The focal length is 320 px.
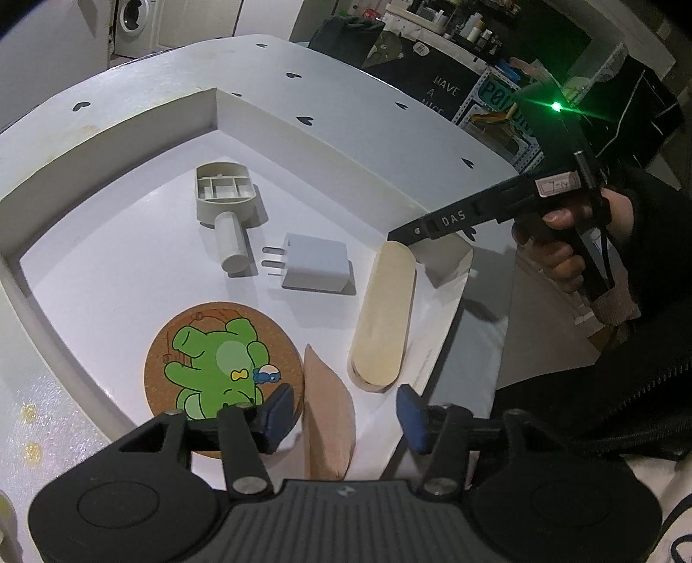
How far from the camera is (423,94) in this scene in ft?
4.316

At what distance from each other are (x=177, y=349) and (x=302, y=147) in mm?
212

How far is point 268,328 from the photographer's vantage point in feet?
0.656

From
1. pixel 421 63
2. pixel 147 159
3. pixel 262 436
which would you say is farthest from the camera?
pixel 421 63

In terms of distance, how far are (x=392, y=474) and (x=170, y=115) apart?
0.359 metres

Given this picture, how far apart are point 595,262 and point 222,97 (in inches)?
14.91

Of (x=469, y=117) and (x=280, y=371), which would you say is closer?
(x=280, y=371)

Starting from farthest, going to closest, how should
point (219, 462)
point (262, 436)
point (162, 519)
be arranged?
1. point (219, 462)
2. point (262, 436)
3. point (162, 519)

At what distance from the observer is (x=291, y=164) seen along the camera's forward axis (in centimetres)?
29.0

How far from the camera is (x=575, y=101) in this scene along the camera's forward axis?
90.2cm

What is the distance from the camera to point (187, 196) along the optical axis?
0.237 metres

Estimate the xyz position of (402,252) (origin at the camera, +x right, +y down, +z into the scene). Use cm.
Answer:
(4.8, -5.4, 26.9)

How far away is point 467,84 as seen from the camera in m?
1.158

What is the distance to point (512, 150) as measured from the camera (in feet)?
4.092

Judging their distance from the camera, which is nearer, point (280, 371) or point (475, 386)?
point (280, 371)

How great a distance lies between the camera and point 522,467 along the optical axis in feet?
0.198

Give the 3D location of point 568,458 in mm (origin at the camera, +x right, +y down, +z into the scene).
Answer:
(54, 35, 59)

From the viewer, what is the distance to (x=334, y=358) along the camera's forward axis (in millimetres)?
217

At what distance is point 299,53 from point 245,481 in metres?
0.747

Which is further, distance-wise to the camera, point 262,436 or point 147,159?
point 147,159

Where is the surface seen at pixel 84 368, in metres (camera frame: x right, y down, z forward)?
(-0.161, 0.032, 0.149)

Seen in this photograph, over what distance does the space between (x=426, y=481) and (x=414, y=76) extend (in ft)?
5.796

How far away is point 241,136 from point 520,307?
70.34 inches
